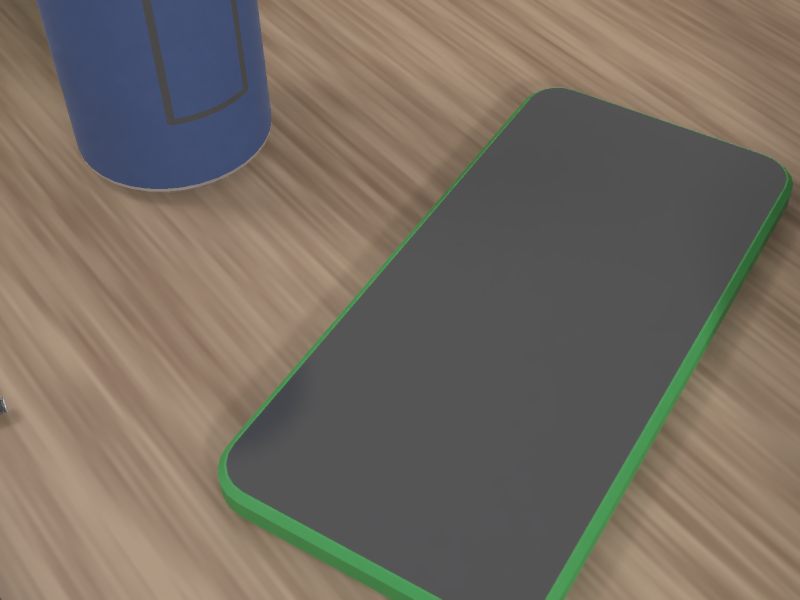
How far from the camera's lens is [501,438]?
0.243 metres

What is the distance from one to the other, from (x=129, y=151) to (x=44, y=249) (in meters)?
0.033

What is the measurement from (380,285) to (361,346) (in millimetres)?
19

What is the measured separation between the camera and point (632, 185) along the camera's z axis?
29.5 cm

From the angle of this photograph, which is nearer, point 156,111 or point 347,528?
point 347,528

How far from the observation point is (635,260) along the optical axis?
277 millimetres

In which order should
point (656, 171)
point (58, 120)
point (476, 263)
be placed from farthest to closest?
point (58, 120) > point (656, 171) > point (476, 263)

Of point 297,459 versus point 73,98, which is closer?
point 297,459

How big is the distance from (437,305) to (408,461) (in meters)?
0.044

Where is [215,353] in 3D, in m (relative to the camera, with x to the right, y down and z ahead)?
(-0.043, 0.012, 0.271)

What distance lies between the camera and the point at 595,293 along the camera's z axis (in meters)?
0.270

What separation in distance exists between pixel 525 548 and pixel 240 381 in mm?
78

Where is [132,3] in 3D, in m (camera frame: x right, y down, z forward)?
(-0.060, -0.066, 0.261)

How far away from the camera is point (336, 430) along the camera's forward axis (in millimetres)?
245

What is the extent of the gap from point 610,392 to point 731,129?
4.27 inches

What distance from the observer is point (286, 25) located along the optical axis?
1.180 ft

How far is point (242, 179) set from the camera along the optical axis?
312 millimetres

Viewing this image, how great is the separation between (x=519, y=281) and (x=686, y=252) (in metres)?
0.041

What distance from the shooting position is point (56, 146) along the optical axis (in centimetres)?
32.2

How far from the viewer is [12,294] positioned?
11.20 inches

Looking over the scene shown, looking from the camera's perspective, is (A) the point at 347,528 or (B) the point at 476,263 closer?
(A) the point at 347,528

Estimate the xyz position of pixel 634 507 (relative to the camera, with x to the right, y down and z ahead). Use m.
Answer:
(0.048, 0.043, 0.240)

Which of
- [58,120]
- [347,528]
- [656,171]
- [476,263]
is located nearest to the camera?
[347,528]
